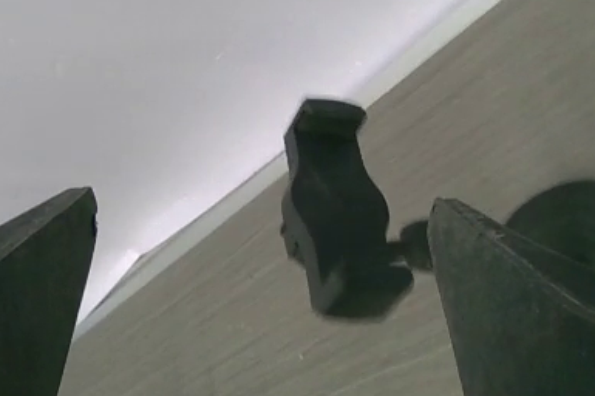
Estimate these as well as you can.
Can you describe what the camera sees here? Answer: A black holder-like object with a clamp shape is in the middle of the view, with a rounded dark part off to its right. Behind it are a brownish-grey surface with a faint streaky grain and a pale white area, divided by a diagonal edge. Two dark gripper fingers come in from the left and right.
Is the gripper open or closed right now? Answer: It's open.
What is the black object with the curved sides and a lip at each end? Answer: It looks like a phone holder, the kind with a clamp on a stand.
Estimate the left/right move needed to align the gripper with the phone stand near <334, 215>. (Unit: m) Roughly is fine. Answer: 0.02m to the right
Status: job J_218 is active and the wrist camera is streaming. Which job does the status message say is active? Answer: The active job is J_218.
